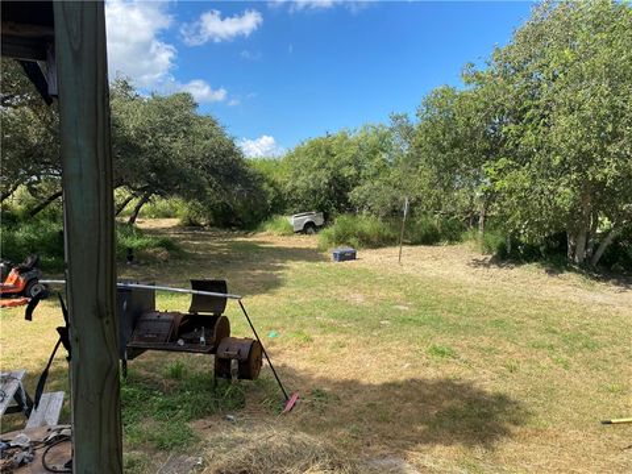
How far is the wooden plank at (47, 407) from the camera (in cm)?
319.5
